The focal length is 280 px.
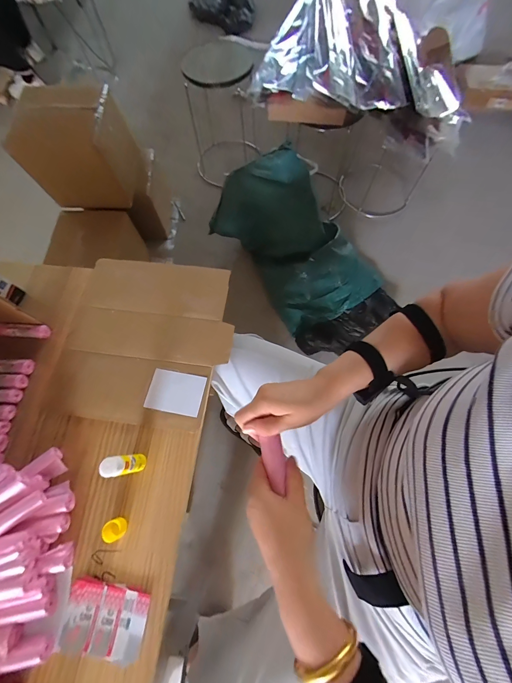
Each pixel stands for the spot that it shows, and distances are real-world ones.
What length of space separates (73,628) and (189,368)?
1.448 ft

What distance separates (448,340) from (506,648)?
11.85 inches

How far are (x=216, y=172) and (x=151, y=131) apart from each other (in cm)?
34.8

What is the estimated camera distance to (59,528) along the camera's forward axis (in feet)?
1.54

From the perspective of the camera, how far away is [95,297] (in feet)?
2.10

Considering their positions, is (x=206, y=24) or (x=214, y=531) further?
(x=206, y=24)

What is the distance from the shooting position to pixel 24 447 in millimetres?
525

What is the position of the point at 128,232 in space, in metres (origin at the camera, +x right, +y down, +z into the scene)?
(-0.545, -0.468, 1.196)

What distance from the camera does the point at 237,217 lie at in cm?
112.5

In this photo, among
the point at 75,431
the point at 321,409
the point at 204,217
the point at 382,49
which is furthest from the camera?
the point at 204,217

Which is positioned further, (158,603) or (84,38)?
(84,38)

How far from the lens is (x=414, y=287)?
1.14 metres

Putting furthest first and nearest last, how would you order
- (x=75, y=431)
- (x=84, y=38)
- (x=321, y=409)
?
(x=84, y=38)
(x=75, y=431)
(x=321, y=409)

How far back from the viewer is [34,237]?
1976 mm

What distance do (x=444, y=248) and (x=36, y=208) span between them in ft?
8.62

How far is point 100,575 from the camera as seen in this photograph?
1.506ft

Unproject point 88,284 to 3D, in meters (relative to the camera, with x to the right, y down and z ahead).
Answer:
(-0.391, -0.135, 0.653)

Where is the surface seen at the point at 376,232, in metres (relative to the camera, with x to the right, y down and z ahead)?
(0.605, -0.547, 1.395)

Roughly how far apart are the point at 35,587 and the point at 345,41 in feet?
5.14

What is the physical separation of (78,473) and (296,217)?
3.512 ft

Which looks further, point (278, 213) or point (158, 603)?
point (278, 213)

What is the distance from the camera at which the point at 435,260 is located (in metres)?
1.59

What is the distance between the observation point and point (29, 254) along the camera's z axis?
1.98m
